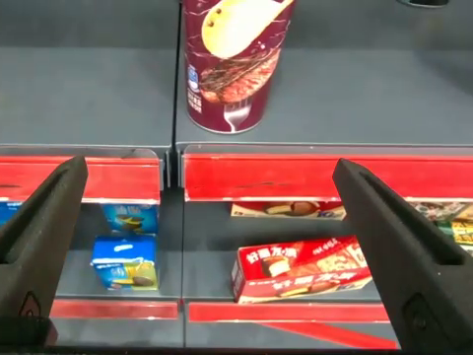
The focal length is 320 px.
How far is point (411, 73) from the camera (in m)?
0.301
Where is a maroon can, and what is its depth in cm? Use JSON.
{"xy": [236, 28], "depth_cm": 19.1}
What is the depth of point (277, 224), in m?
0.693
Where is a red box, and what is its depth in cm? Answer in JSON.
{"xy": [284, 270], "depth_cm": 51.1}
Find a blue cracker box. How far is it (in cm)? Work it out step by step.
Position in the image: (124, 255)
Edges: (91, 262), (155, 262)
Size in pixels = 155 - 91 = 64 px
Actual size ≈ 10.2 cm
Distance = focal length · actual size / size in pixels = 320 · 10.2 / 64 = 51.0 cm
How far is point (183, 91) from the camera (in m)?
0.297
